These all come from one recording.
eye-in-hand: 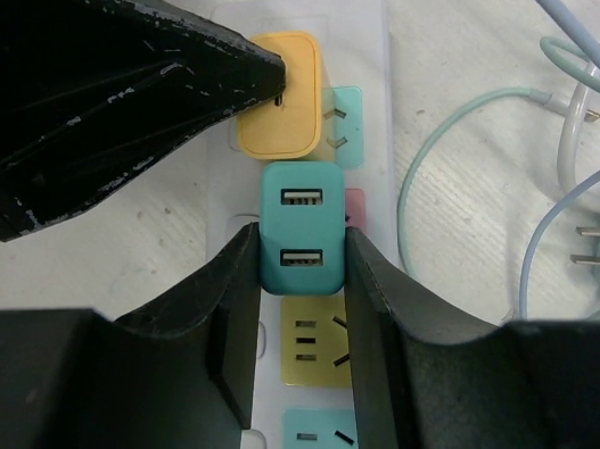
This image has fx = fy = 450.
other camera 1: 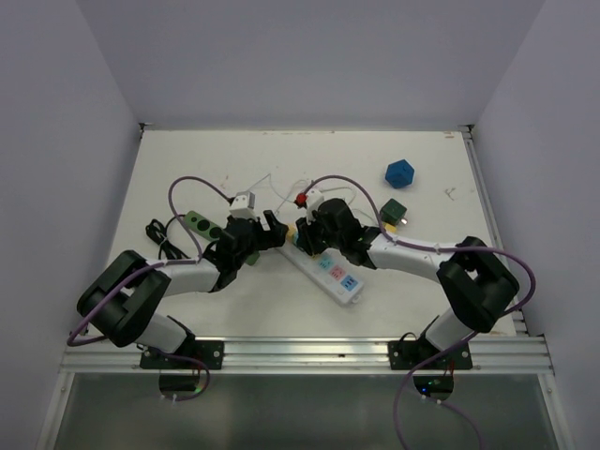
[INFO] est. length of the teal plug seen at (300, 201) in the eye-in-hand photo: 3.8 cm.
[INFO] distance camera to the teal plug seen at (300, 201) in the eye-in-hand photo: 13.3 cm.
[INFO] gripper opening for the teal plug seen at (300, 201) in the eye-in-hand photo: 2.4 cm.
